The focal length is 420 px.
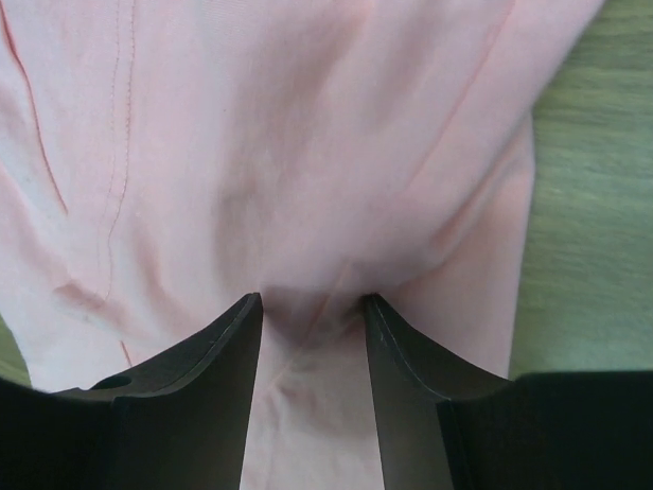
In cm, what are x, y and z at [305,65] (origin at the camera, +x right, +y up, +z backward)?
(-0.7, 5.6, -13.1)

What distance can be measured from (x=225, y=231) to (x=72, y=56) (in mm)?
94

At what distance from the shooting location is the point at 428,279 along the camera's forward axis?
13.8 centimetres

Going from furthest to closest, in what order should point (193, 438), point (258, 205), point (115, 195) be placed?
point (115, 195) → point (258, 205) → point (193, 438)

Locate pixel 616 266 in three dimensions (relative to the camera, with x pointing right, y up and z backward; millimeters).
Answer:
(88, -7, -124)

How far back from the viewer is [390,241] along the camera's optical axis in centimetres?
13.2

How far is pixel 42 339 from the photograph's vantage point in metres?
0.213

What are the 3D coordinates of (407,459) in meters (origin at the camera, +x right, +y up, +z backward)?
(0.014, -0.038, -0.073)

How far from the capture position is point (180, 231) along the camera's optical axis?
16.3 cm

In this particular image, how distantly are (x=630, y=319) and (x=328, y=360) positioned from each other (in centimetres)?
10.0

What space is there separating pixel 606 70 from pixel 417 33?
0.054 metres

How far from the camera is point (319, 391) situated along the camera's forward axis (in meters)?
0.162

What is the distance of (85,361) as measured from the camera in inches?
8.19

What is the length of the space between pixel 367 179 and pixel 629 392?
0.104 m

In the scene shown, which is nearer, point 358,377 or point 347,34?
point 347,34

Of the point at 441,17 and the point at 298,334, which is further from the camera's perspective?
the point at 298,334

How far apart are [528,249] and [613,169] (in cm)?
3.3

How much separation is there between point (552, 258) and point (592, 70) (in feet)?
0.181

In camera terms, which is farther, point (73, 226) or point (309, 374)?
point (73, 226)

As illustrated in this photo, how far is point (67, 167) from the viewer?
17.7cm

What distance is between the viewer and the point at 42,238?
0.640 ft

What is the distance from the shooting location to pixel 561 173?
0.406 feet

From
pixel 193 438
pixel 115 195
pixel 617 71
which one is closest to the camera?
pixel 193 438
